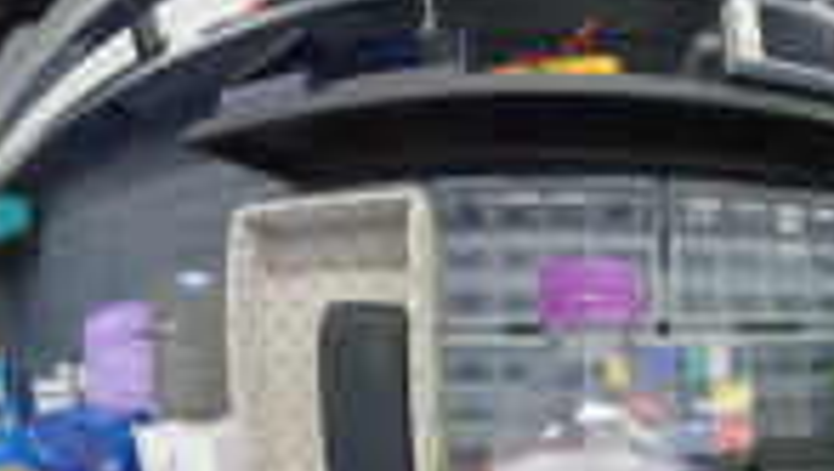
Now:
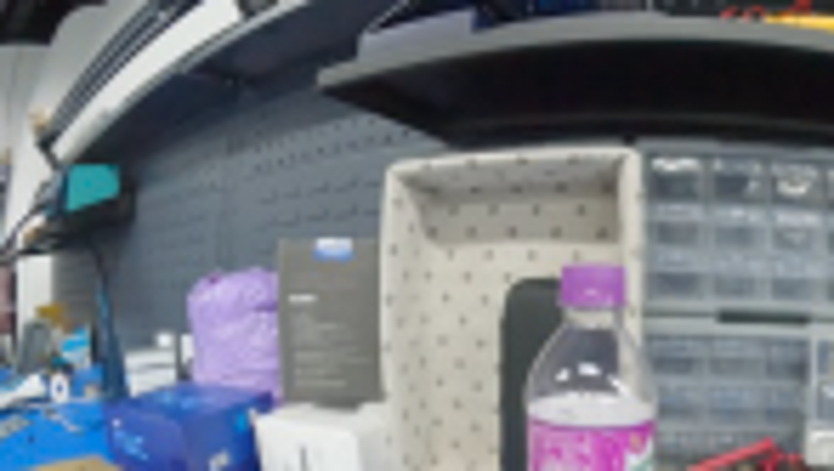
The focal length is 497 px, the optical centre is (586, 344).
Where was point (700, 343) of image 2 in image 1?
[488, 354]
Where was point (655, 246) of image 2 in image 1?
[446, 271]
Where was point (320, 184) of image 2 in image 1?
[189, 222]
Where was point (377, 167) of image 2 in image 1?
[235, 207]
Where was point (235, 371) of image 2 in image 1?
[120, 392]
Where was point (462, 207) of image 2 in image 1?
[292, 243]
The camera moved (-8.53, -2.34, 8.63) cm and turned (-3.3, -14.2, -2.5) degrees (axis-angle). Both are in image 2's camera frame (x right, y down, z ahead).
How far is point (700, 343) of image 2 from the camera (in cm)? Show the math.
Match in image 1: (488, 354)
Lens distortion: small
With the camera's turn undone = (488, 354) rotated by (3.3, 14.2, 2.5) degrees = (613, 324)
Parallax in x = 613 − 700 = -87 px
Pixels from centre = 613 − 586 = 27 px
Depth = (focal length × move right − pixels from centre × move ahead) ÷ parallax = (497 × (-8.53) − 27 × 8.63) ÷ (-87) = (-4239.41 − 233.01) ÷ (-87) = -4472.42 ÷ (-87) = 51.4 cm
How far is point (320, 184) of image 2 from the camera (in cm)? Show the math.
Match in image 1: (189, 222)
Lens distortion: too large to triangulate
Depth by eye ≈ 75.2 cm
